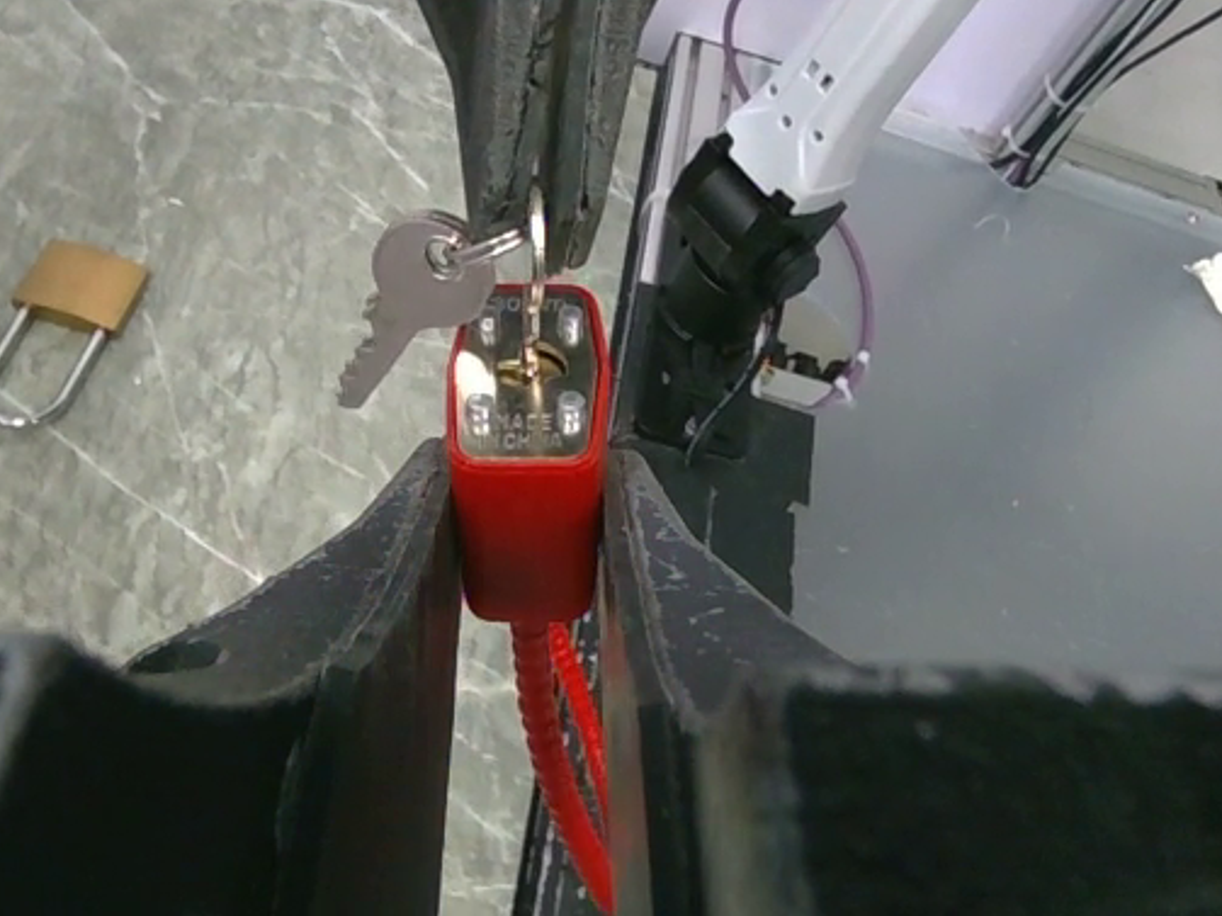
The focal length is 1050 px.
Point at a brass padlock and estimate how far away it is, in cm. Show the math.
Pixel: (83, 283)
Edges: (14, 309), (93, 361)
Size in the image = sqrt((93 - 14)**2 + (361 - 309)**2) = 95 px
Actual size ~ 5.3 cm
Depth = focal length * actual size / size in the image = 1050 * 5.3 / 95 = 58.6 cm
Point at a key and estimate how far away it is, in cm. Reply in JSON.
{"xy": [426, 290], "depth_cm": 12.5}
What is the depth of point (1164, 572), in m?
0.666
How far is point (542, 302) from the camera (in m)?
0.127
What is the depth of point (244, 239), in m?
0.634
